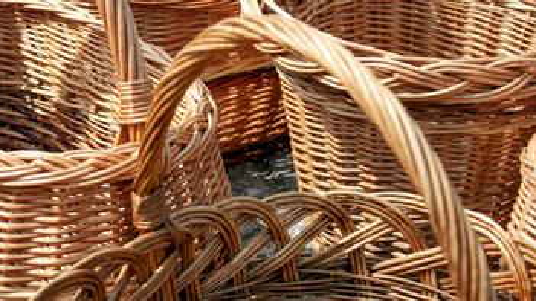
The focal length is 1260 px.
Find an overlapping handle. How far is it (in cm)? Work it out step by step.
Position in the image: (368, 104)
Opposite edges: (173, 64), (481, 248)
Span in pixels = √((481 − 173)² + (248 − 64)²) = 359 px
Physical span ≈ 23.9 cm
Depth = focal length × physical span ÷ span in pixels = 1260 × 23.9 ÷ 359 = 83.9 cm
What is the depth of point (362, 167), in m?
1.17
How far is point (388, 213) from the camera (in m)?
1.07
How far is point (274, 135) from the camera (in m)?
1.56
